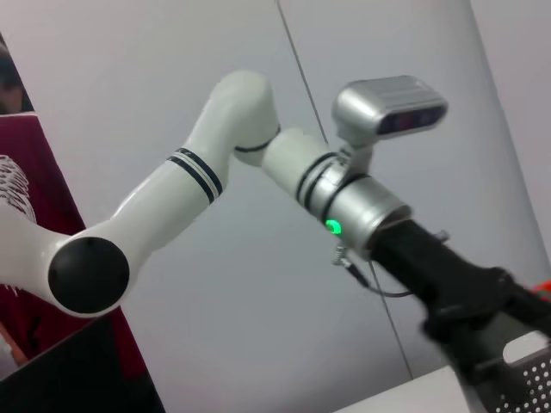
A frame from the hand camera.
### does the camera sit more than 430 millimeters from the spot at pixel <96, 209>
Yes.

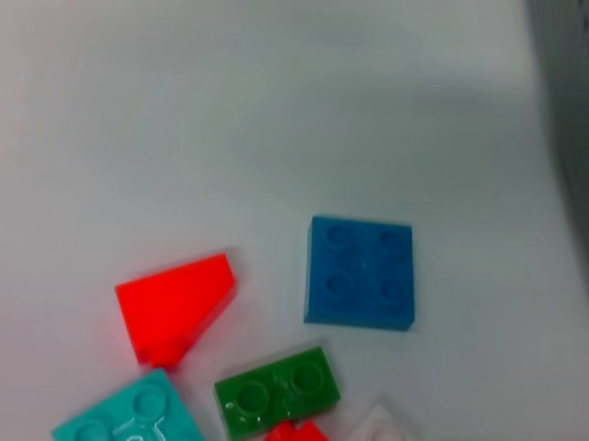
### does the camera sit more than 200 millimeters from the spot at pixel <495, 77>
Yes.

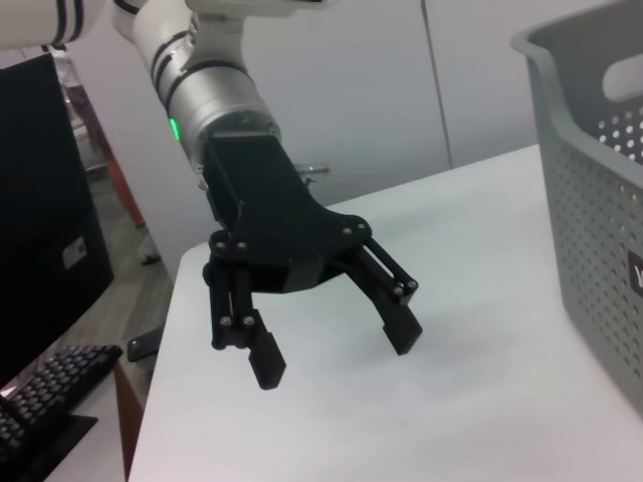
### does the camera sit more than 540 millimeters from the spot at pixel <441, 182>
Yes.

